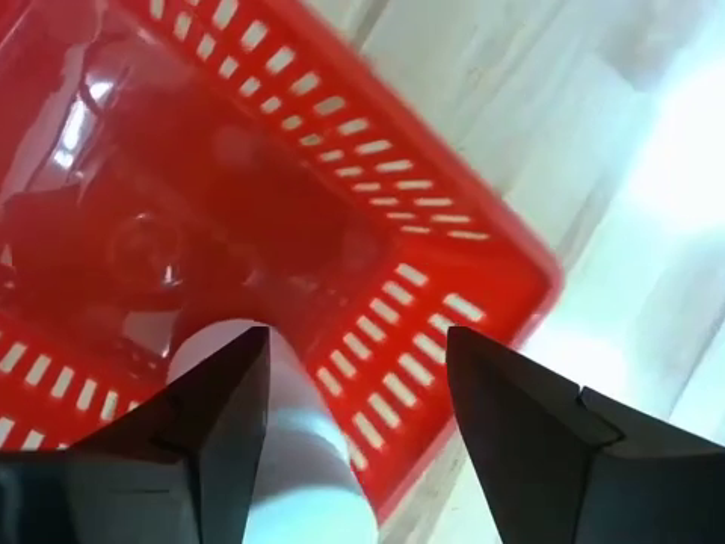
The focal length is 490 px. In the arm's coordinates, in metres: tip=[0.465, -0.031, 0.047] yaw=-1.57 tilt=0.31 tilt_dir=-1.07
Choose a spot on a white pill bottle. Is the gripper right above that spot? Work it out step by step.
White pill bottle: at (272, 438)
Where the gripper would land: (311, 296)
Error right in the picture: about -0.025 m
Error up in the picture: about -0.008 m
Picture right, in the arm's axes = (cos(yaw), sin(yaw)) = (cos(-1.57), sin(-1.57)) = (0.001, -1.000)
Picture up, in the arm's axes = (-sin(yaw), cos(yaw)) = (1.000, 0.001)
Move = error right * picture right + error up * picture up = -0.025 * (0.001, -1.000) + (-0.008) * (1.000, 0.001) = (-0.008, 0.025) m
Goal = tip + move = (0.465, -0.031) + (-0.008, 0.025) = (0.457, -0.006) m
Length of the move = sqrt((-0.008)^2 + 0.025^2) = 0.026 m
Lined up (within 0.02 m)? 0.026 >= 0.02, so no
